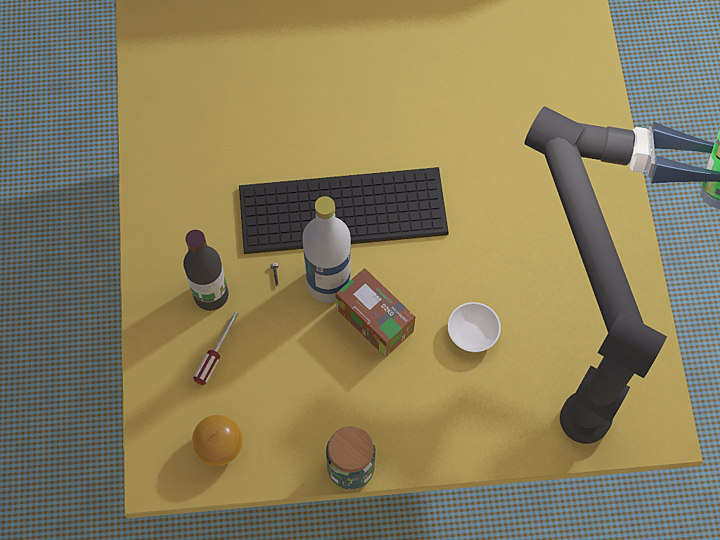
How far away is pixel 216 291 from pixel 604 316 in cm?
69.0

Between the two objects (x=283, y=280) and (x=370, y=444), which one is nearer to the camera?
(x=370, y=444)

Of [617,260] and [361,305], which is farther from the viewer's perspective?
[361,305]

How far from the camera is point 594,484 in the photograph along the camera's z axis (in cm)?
271.8

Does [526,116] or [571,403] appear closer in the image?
[571,403]

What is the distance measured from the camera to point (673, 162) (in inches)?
68.99

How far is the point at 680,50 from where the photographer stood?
3.164m

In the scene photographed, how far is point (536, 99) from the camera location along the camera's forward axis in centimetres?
226.4

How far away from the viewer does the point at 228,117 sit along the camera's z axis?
2246mm

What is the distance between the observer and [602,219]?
1697mm

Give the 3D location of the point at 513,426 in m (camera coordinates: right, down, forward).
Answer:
(0.253, 0.257, 2.019)

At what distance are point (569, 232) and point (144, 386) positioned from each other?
2.558ft

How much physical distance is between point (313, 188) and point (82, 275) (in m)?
0.949

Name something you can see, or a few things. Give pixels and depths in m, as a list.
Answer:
- jar [350, 458]: 1.875 m
- bowl [474, 327]: 2.083 m

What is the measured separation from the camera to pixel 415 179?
2.182 metres

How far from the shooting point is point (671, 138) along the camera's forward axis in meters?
1.811

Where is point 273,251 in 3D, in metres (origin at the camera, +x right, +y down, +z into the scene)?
(-0.150, -0.032, 2.138)

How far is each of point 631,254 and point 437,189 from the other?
1.168ft
